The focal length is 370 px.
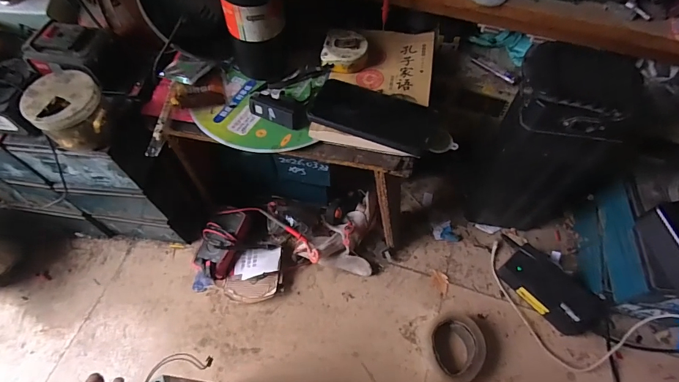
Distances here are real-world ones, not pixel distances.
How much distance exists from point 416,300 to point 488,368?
0.160 meters

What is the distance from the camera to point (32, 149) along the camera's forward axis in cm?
50.8

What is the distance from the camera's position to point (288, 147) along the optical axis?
0.498 meters

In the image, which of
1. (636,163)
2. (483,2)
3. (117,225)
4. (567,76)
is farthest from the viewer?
(117,225)

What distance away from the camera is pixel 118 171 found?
20.86 inches

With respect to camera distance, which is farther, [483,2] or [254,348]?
[254,348]

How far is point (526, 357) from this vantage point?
63.5 cm

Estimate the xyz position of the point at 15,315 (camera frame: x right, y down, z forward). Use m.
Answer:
(-0.592, 0.228, 0.681)

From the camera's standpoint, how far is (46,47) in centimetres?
51.3

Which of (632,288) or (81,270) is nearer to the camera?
(632,288)

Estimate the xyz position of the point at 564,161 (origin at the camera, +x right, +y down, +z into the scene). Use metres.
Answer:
(0.313, -0.040, 0.518)

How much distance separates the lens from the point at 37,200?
1.998 ft

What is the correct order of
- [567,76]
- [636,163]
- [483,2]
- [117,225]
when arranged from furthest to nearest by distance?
[117,225]
[636,163]
[483,2]
[567,76]

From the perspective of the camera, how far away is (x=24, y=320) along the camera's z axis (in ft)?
2.213

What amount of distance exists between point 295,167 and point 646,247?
548mm

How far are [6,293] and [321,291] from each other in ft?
1.939

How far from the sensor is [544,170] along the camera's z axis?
1.779 feet

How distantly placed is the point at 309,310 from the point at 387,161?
0.339 meters

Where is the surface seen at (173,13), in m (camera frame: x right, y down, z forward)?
(-0.229, -0.245, 0.512)

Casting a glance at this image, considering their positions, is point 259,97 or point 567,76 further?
point 259,97

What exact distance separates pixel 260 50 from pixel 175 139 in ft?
0.594

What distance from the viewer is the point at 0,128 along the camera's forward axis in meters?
0.494

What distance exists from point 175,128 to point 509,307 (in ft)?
2.077
